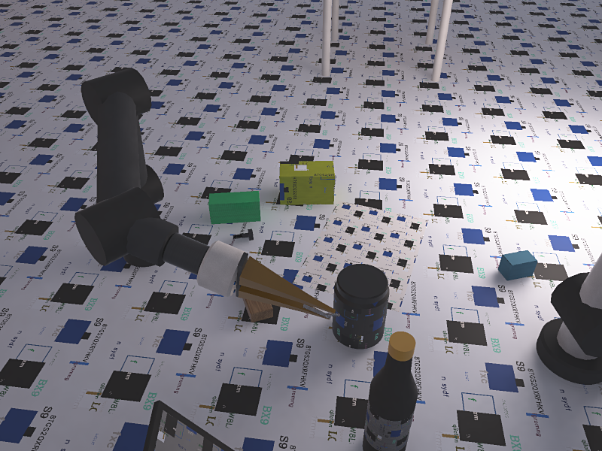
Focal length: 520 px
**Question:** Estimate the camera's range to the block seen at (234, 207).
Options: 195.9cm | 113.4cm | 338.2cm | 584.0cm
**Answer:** 113.4cm

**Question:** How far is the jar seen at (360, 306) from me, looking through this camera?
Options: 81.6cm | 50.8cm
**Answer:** 81.6cm

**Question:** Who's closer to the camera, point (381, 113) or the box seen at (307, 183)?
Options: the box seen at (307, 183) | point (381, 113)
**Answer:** the box seen at (307, 183)

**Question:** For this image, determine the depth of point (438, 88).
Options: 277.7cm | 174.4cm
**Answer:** 174.4cm

